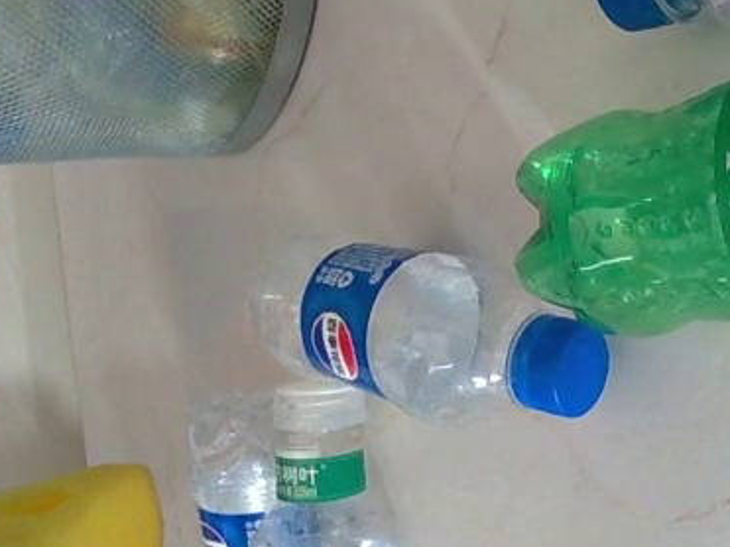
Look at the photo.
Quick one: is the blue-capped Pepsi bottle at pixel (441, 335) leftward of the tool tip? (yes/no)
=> Yes.
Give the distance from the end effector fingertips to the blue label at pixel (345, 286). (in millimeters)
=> It's 193mm.
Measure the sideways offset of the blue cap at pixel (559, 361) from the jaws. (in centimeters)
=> Maybe 2.3cm right.
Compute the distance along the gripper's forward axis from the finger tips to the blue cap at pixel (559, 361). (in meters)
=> 0.120m.
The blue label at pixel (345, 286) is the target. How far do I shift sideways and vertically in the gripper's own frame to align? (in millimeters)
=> Move 50mm left and 73mm down.
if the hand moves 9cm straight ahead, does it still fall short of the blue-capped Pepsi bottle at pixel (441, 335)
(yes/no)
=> Yes.
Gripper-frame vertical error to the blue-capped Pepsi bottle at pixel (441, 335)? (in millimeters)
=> Move the gripper 73mm down.
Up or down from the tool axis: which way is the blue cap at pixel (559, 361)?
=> It's down in the gripper's frame.
